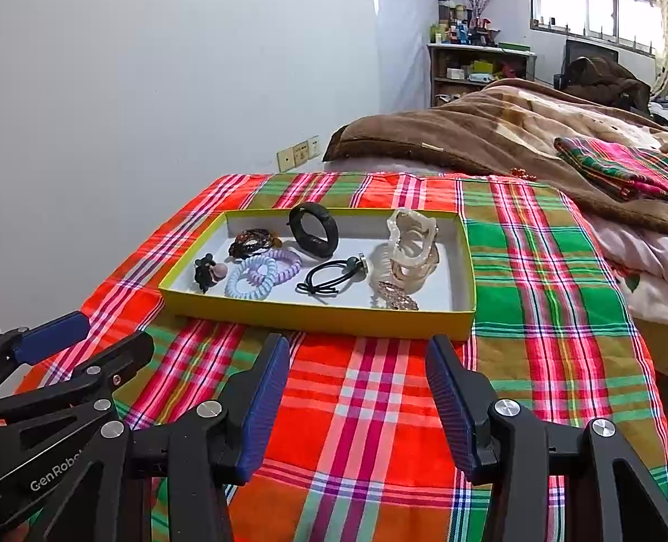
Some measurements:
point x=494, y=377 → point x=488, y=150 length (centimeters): 52.8
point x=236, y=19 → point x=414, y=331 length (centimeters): 117.2
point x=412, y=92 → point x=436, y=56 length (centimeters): 43.2
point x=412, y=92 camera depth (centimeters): 197.0
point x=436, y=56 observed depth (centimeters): 202.2
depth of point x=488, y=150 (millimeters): 596
